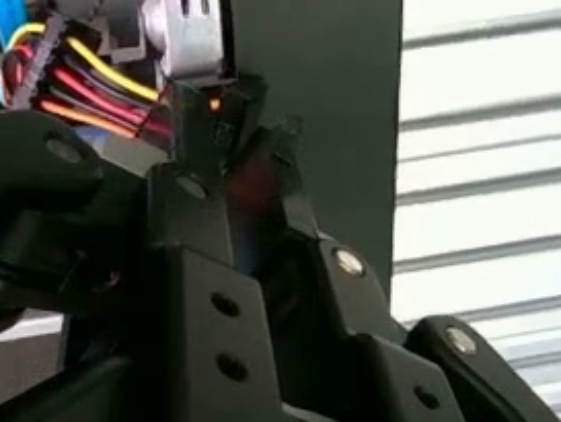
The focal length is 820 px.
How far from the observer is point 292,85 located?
6.76 inches

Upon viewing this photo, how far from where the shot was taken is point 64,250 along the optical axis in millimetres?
106

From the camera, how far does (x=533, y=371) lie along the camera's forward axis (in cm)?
48.7

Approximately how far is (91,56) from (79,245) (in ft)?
0.25

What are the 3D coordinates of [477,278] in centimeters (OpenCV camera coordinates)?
(10.1, 3.5, 44.6)

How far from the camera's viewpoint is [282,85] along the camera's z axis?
17.1 cm

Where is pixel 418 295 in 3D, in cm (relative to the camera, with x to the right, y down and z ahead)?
(7.0, 4.4, 44.1)

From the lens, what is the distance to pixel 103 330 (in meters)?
0.11

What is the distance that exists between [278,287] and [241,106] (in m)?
0.05

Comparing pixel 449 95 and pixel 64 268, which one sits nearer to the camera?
pixel 64 268

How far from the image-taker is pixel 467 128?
1.306 feet

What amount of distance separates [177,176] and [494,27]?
284 mm

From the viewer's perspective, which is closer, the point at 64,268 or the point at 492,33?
the point at 64,268

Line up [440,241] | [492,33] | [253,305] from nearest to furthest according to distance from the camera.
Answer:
1. [253,305]
2. [492,33]
3. [440,241]

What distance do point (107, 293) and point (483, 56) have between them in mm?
304

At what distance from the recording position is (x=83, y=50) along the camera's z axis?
173 millimetres

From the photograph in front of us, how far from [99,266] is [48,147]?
18 millimetres

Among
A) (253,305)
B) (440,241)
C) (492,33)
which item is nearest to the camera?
(253,305)

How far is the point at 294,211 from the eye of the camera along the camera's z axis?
0.14 m

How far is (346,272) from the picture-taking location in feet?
0.41

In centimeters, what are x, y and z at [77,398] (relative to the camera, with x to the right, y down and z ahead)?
(-2.0, 1.8, 7.8)

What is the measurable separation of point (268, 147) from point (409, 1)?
227mm
